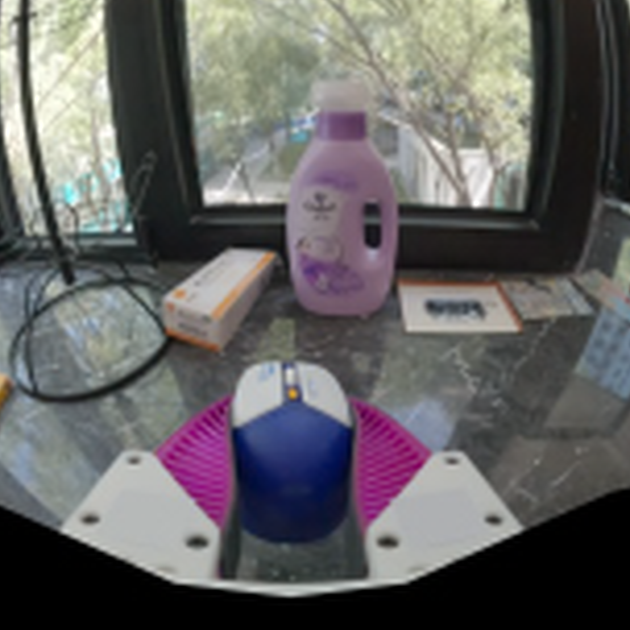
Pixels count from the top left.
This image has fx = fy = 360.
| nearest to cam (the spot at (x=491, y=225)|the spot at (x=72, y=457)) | the spot at (x=72, y=457) |
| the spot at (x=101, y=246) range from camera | 0.561 m |
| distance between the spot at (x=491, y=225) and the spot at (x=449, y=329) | 0.184 m |
